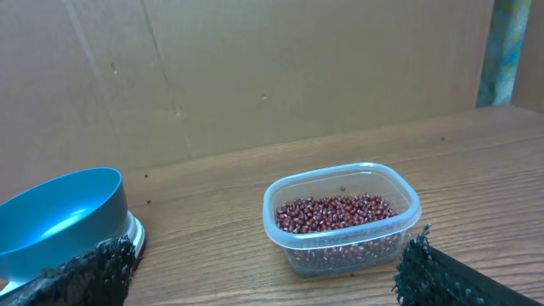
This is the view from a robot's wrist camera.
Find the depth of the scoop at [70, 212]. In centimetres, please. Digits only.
40.2
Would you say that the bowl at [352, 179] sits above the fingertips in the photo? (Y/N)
Y
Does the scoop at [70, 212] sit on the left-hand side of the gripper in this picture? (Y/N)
Y
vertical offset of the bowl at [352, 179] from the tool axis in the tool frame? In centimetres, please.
down by 10.4
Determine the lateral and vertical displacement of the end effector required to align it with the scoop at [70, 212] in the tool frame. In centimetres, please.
left by 29.3 / down by 17.7
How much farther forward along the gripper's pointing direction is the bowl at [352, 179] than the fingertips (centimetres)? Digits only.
22.9
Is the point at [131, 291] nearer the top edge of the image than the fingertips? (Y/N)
N
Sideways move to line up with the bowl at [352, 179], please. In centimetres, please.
right by 10.2
